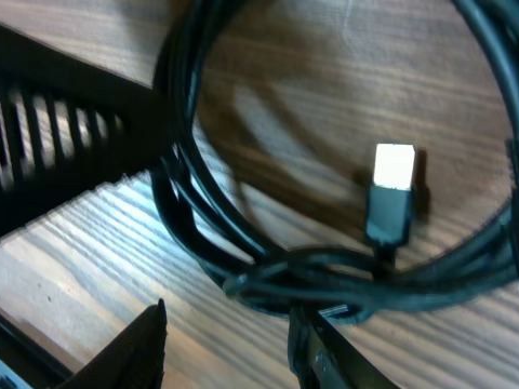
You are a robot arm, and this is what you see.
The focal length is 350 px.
Along the gripper's pointing direction, the black USB plug at <390, 195> lies ahead of the fingertips by 30 mm.
To be in line with the black USB plug at <390, 195>, the fingertips should slide 51 mm to the right.
For the jaws to point directly at the black USB plug at <390, 195>, the camera frame direction is up.
